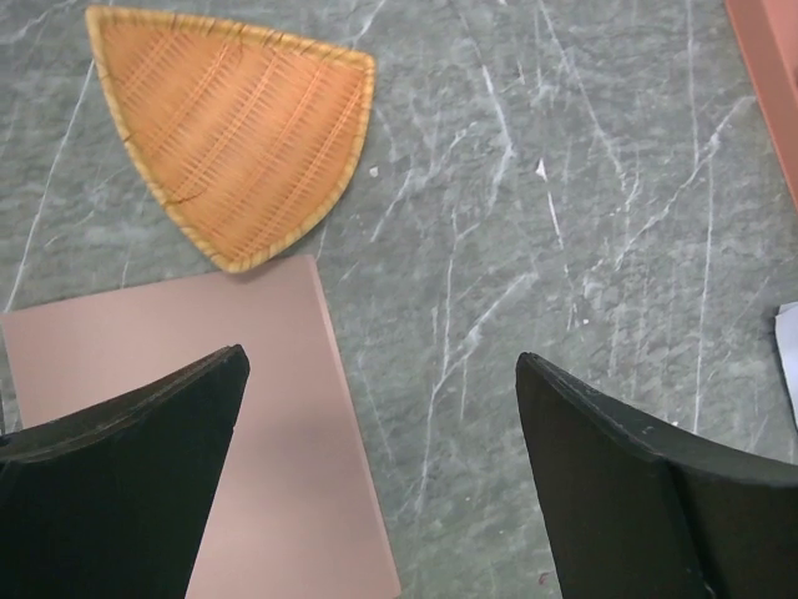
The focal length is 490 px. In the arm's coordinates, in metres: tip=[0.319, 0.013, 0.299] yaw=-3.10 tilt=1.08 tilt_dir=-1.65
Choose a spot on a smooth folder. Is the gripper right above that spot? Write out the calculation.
Smooth folder: pixel (294, 529)
Spot straight below the gripper: (319, 381)
Gap right in the picture: about -0.016 m
Gap up in the picture: about -0.122 m
Picture right, in the arm's axes = (cos(yaw), sin(yaw)) = (cos(-3.10), sin(-3.10)) = (-0.999, -0.042)
Picture up, in the arm's axes = (-sin(yaw), cos(yaw)) = (0.042, -0.999)
Move = gap right * picture right + gap up * picture up = -0.016 * (-0.999, -0.042) + (-0.122) * (0.042, -0.999) = (0.011, 0.123) m
Goal = tip + move = (0.319, 0.013) + (0.011, 0.123) = (0.330, 0.136) m
Distance to move = sqrt(0.011^2 + 0.123^2) = 0.123 m
Lined up (within 0.02 m)? 0.123 >= 0.02, so no
